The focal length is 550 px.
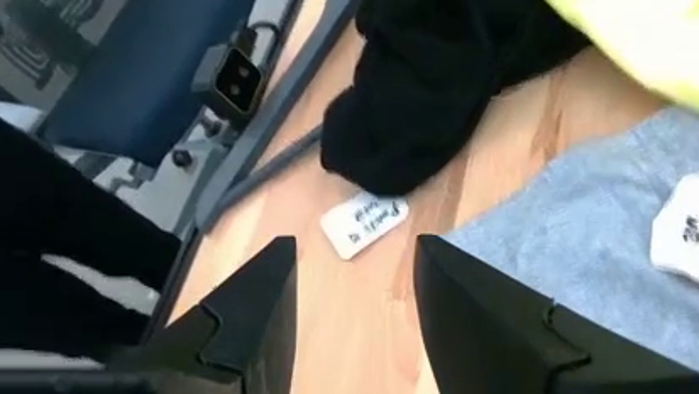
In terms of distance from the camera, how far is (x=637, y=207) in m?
0.26

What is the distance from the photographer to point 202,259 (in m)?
0.39

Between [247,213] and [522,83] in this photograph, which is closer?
[522,83]

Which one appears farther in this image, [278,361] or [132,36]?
[132,36]

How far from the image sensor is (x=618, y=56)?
0.952 ft

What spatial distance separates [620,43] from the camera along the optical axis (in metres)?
0.29

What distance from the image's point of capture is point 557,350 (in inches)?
2.54

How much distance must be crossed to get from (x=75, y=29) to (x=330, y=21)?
3.705ft

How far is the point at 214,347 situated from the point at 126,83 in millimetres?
1225

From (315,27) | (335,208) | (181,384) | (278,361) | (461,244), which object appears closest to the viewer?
(181,384)

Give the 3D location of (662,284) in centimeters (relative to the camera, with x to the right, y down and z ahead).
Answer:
(13.0, 3.6, 24.3)

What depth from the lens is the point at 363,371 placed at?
0.30 m

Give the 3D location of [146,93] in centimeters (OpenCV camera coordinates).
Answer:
(-42.6, -21.5, 109.8)

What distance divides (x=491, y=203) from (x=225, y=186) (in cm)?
19.1

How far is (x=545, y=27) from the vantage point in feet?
1.05

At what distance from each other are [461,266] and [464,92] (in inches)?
9.83

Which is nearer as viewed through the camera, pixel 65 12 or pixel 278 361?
pixel 278 361

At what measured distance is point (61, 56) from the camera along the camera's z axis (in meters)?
1.28

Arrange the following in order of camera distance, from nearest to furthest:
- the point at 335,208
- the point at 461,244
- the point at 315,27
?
the point at 461,244 → the point at 335,208 → the point at 315,27

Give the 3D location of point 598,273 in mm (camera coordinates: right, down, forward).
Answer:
(111, 34, 259)

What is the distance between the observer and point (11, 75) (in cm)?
118.9

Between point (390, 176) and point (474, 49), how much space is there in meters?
0.09
